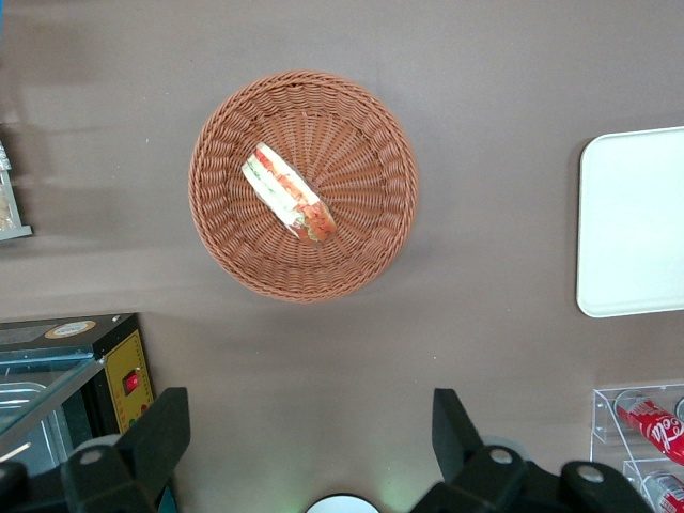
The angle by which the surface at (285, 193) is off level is 46 degrees.
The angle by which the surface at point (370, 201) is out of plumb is 78 degrees.
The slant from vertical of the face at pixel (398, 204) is 37 degrees.
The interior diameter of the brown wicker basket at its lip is 276 mm.
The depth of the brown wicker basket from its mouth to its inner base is 50 mm.
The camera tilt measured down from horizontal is 78 degrees.
